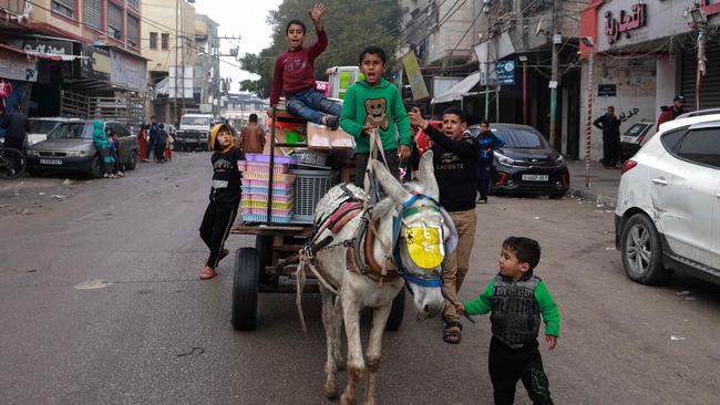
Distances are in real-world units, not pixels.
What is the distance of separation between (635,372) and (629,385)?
280 millimetres

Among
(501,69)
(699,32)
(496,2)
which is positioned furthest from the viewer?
(496,2)

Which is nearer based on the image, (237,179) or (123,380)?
(123,380)

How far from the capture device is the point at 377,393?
4180mm

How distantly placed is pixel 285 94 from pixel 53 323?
291 centimetres

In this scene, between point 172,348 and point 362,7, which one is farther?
point 362,7

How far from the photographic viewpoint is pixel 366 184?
3.84m

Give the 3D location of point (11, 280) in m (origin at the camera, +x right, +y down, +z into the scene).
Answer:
(-3.72, 0.83, 7.07)

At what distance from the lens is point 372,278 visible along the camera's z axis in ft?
11.7

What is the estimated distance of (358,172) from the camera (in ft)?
16.3

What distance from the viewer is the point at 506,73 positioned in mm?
23062

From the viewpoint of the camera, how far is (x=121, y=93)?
35625 millimetres

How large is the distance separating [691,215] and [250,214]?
4156 millimetres

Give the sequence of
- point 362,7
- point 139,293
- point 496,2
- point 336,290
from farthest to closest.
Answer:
1. point 362,7
2. point 496,2
3. point 139,293
4. point 336,290

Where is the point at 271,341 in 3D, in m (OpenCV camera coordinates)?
(-0.69, 1.09, 5.18)

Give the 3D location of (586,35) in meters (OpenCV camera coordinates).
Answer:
(6.84, -5.03, 20.00)

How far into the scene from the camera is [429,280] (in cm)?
308

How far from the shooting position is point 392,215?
336cm

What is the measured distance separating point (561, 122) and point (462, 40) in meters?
10.7

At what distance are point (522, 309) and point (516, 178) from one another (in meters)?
12.0

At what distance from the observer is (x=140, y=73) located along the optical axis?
3669 cm

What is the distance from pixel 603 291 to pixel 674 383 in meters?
2.60

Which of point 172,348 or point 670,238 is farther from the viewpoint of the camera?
point 670,238
